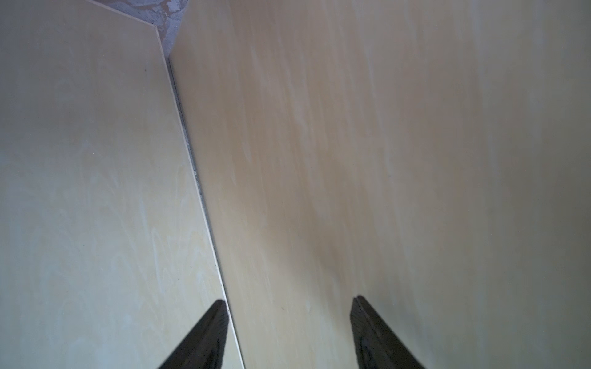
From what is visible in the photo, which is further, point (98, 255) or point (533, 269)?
point (98, 255)

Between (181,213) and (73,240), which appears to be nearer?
(73,240)

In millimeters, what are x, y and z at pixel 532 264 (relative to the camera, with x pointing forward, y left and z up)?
(61, -71, -21)

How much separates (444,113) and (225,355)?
0.30m

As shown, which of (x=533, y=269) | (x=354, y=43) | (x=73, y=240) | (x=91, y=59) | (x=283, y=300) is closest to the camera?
(x=533, y=269)

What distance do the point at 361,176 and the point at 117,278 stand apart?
26.5cm

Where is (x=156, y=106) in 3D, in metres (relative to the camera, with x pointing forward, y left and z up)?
(0.265, 0.171, 0.098)

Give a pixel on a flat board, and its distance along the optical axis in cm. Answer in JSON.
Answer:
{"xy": [80, 191], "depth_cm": 21.0}

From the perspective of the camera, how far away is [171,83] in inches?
10.94

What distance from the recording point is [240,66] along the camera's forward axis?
6.25 inches

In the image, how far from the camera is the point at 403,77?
0.254 feet

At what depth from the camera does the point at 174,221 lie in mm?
261

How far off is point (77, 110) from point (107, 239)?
0.431 ft

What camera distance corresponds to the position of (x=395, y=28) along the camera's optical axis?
0.249 ft

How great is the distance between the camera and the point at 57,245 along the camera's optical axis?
0.634 feet

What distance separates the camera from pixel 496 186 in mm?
63

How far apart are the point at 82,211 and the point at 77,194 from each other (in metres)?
0.02

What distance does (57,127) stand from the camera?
0.20 m
